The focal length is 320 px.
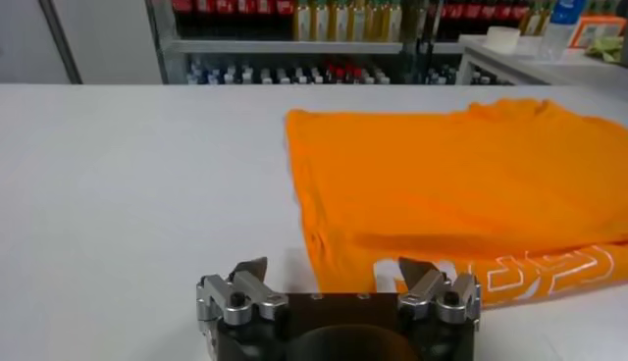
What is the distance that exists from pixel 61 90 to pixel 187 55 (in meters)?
0.976

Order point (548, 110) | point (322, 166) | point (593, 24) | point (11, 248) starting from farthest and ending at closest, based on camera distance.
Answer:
point (593, 24), point (548, 110), point (322, 166), point (11, 248)

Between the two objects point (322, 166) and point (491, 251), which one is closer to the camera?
point (491, 251)

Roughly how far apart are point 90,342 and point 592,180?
1.725 ft

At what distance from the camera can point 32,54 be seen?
160.1 centimetres

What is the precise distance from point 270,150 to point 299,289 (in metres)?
0.214

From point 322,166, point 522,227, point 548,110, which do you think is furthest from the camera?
point 548,110

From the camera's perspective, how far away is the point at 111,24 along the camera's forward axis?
1.580m

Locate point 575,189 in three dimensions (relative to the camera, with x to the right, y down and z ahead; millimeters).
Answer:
(301, 5, 369)

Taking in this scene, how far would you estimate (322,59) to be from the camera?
4.696 ft

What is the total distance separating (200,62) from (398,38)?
85.8 cm

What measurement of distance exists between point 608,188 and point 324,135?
1.132 ft

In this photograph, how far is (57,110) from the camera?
48.8 centimetres

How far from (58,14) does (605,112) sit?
82.69 inches

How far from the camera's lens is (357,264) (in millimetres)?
266

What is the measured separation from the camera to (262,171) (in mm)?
378

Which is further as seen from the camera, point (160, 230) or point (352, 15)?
point (352, 15)

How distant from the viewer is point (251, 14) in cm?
115.6

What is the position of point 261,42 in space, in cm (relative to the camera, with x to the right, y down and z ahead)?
(-19.3, -52.3, 118.1)

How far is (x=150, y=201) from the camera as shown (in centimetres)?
32.5

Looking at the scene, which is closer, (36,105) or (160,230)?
(160,230)

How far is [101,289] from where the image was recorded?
0.788 feet

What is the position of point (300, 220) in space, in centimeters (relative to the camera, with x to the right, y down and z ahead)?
(-1.3, 3.3, 31.2)
